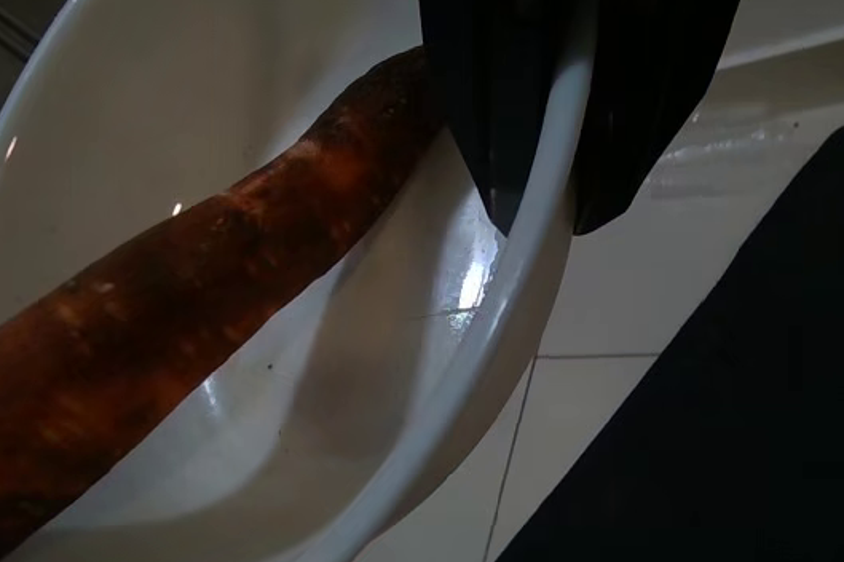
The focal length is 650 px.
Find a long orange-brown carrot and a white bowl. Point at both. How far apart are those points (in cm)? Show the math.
Long orange-brown carrot: pixel (88, 368), depth ≈ 9.5 cm
White bowl: pixel (219, 27), depth ≈ 15.4 cm
Difference across the image ≈ 7.4 cm
Depth difference = 15.4 - 9.5 = 5.9 cm
Straight-line distance = sqrt(difference across the image^2 + depth difference^2) = sqrt(7.4^2 + 5.9^2) = 9.5 cm
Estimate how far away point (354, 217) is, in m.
0.119
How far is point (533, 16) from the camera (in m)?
0.065
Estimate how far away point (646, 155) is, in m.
0.074
